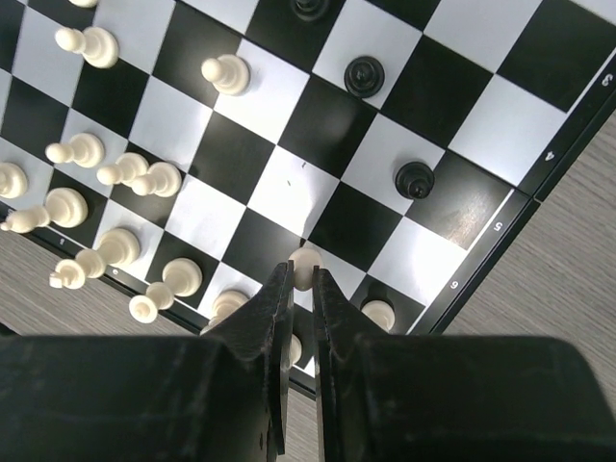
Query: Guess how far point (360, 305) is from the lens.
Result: 17.7 cm
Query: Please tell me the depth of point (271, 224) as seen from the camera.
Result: 17.2 cm
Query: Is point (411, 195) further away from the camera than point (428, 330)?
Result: no
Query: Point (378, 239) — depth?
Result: 16.6 cm
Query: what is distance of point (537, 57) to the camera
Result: 13.7 cm
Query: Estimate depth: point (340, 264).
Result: 17.3 cm
